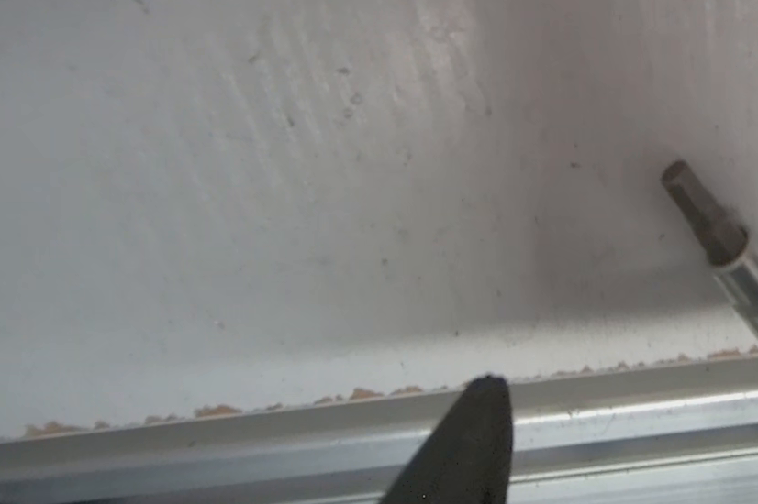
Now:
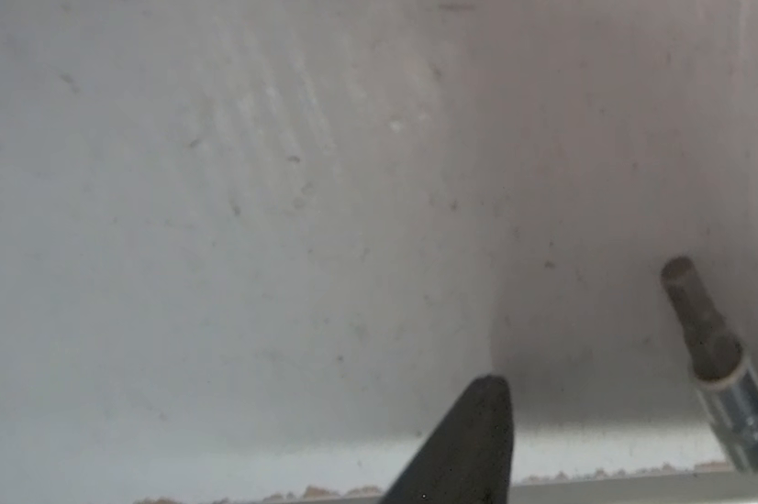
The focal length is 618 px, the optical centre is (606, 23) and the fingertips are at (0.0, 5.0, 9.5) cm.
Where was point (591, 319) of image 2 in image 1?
[612, 216]
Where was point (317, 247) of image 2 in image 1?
[365, 155]
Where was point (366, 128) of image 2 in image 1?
[408, 39]
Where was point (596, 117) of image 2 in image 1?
[615, 24]
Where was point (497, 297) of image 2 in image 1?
[528, 198]
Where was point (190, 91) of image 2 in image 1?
[249, 8]
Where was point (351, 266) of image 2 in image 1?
[395, 171]
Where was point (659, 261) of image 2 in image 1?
[665, 162]
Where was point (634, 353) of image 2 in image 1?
[651, 246]
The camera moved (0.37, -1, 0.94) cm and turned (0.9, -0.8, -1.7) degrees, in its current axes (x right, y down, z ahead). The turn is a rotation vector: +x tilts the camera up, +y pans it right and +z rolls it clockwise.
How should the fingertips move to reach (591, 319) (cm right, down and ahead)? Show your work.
In image 1: (612, 216)
Lens distortion: small
Without the rotation = (612, 216) rotated by (-0.9, 0.8, 1.7) degrees = (615, 227)
Disparity in y = 227 - 319 = -92 px
Pixels from centre = 227 - 23 = 204 px
Depth = (focal length * move down - pixels from centre * move ahead) / disparity = (618 * (-1) - 204 * 0.94) / (-92) = (-618 - 191.76) / (-92) = -809.76 / (-92) = 8.8 cm
Right of the camera ≈ -0.2 cm
Down from the camera ≈ 4.0 cm
From the fingertips = (right, down, depth) - fingertips = (-0.2, 4.0, 8.8) - (0.0, 5.0, 9.5) = (-0.2, -1.0, -0.7) cm
Between the fingers? maybe
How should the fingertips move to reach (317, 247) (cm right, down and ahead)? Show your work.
In image 1: (365, 155)
Lens distortion: small
Without the rotation = (365, 155) rotated by (-0.9, 0.8, 1.7) degrees = (370, 157)
Disparity in y = 157 - 247 = -90 px
Pixels from centre = 157 - 23 = 134 px
Depth = (focal length * move down - pixels from centre * move ahead) / disparity = (618 * (-1) - 134 * 0.94) / (-90) = (-618 - 125.96) / (-90) = -743.96 / (-90) = 8.3 cm
Right of the camera ≈ -3.9 cm
Down from the camera ≈ 2.8 cm
From the fingertips = (right, down, depth) - fingertips = (-3.9, 2.8, 8.3) - (0.0, 5.0, 9.5) = (-3.9, -2.2, -1.2) cm
Between the fingers? no
